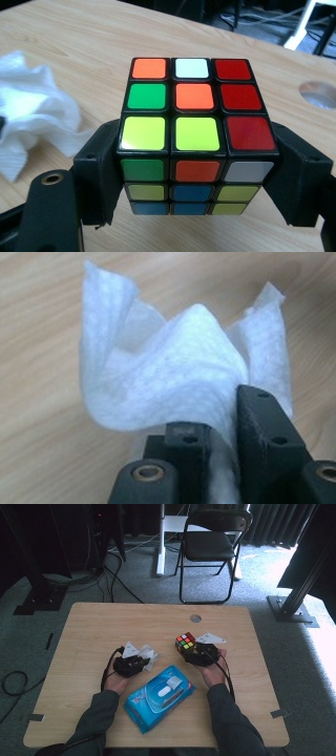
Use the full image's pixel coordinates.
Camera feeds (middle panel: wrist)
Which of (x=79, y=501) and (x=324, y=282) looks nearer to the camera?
(x=79, y=501)

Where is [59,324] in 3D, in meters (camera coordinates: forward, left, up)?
(0.208, 0.060, 0.029)

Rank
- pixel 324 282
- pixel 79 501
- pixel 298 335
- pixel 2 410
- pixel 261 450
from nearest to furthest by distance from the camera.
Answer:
pixel 261 450 < pixel 79 501 < pixel 2 410 < pixel 298 335 < pixel 324 282

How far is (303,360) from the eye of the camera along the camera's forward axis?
193mm

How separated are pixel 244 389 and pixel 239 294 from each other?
14.9 cm

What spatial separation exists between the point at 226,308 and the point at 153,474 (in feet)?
0.55

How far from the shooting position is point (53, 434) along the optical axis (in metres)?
0.16

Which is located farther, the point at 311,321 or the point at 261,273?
the point at 261,273

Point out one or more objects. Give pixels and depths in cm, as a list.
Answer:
- crumpled white wipe (182, 372): 9.2 cm

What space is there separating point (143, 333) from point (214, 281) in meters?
0.15

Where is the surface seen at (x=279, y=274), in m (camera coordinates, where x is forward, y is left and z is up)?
(0.246, -0.075, 0.069)

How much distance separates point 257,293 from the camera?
232 millimetres

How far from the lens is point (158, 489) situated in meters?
0.07

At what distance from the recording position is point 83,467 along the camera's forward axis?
149 mm

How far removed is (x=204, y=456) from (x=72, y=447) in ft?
0.31

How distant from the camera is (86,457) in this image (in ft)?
0.50

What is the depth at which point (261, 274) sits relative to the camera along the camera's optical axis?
0.24m

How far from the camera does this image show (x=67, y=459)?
0.15 meters
